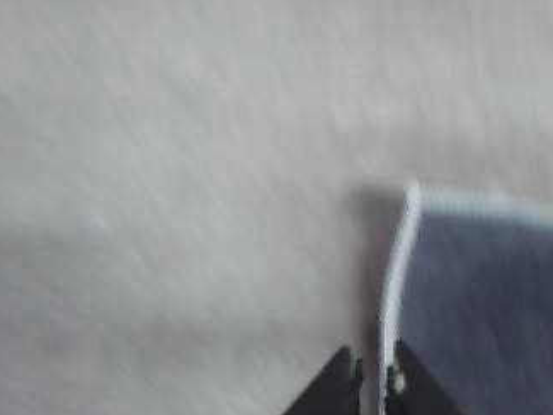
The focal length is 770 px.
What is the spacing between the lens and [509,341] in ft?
1.013

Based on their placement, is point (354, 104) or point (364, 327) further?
point (354, 104)

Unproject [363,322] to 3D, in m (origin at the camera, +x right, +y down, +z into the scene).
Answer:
(0.033, 0.044, 0.298)

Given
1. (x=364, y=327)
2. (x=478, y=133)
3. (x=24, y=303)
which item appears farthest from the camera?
(x=478, y=133)

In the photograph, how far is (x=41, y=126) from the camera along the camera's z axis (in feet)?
0.979

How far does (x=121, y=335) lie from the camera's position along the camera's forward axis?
27.4 cm

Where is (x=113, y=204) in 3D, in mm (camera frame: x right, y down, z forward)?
(-59, -1, 293)

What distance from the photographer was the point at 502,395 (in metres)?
0.298

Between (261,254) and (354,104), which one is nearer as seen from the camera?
(261,254)

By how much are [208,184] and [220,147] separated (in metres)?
0.018

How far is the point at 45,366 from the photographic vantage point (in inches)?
10.42

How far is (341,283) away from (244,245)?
0.041 m

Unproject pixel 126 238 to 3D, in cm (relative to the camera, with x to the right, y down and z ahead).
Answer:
(-5.4, 1.1, 28.9)

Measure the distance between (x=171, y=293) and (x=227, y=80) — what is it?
9.6 cm

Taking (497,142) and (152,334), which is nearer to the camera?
(152,334)

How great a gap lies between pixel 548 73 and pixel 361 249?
0.492 ft

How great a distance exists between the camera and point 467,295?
31.3cm

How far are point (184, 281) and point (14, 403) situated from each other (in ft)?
0.218

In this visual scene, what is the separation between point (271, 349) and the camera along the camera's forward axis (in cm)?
28.5

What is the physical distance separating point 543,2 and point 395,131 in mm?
132

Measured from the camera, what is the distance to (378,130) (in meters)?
0.337

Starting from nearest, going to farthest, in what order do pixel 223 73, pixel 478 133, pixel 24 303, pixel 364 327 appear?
1. pixel 24 303
2. pixel 364 327
3. pixel 223 73
4. pixel 478 133

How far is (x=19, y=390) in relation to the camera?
0.852 feet
